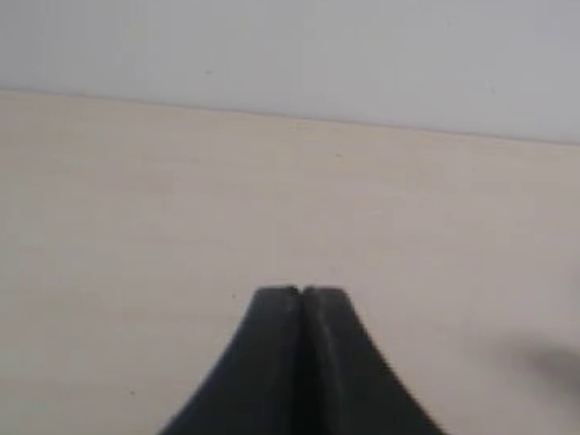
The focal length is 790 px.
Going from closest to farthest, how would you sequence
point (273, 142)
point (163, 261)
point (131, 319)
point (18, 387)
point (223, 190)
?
point (18, 387)
point (131, 319)
point (163, 261)
point (223, 190)
point (273, 142)

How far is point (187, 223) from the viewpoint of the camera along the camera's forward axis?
544 mm

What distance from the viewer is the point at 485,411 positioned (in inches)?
16.52

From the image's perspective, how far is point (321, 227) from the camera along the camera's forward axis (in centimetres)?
55.8

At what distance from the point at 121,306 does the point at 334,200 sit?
19.5 centimetres

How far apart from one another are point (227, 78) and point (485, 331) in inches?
13.46

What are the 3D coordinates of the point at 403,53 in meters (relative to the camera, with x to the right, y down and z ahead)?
(0.101, -0.145, 0.693)

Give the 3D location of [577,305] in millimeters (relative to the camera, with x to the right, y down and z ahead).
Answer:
(182, 55, 510)

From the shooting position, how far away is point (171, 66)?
2.285ft

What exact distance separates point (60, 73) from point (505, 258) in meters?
0.413

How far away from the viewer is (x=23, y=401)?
39.5 centimetres

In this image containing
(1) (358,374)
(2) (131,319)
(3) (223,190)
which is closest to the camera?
(1) (358,374)

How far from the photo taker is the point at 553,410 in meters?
0.426

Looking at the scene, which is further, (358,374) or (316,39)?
(316,39)

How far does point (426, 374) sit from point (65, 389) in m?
0.187

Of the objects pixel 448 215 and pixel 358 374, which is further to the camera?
pixel 448 215

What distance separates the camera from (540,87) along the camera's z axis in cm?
71.6

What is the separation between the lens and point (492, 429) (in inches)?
16.15

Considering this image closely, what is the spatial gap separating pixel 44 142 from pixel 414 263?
12.03 inches

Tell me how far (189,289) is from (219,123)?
0.800 ft

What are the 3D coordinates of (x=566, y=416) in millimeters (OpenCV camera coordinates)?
(143, 102, 424)

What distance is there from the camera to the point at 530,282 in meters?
0.526

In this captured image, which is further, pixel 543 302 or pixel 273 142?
pixel 273 142
